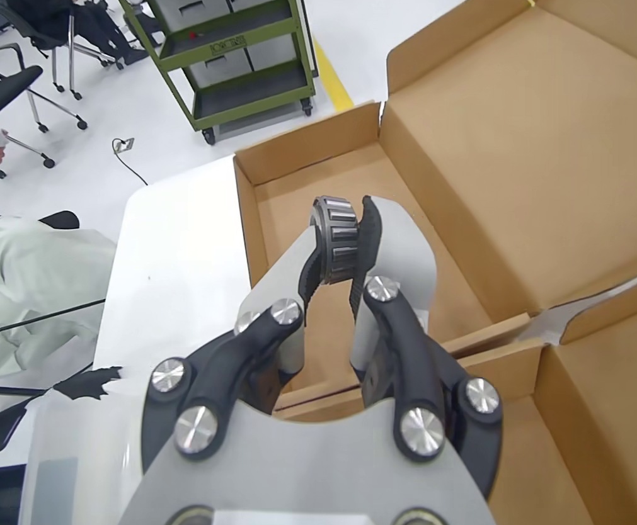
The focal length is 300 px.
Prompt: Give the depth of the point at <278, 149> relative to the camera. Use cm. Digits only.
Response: 39.7

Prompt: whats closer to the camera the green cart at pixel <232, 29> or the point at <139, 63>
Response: green cart at pixel <232, 29>

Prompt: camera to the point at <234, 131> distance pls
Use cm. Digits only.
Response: 145.0

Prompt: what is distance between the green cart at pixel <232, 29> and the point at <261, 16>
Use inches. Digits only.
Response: 5.6

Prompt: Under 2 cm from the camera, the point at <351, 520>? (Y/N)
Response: N

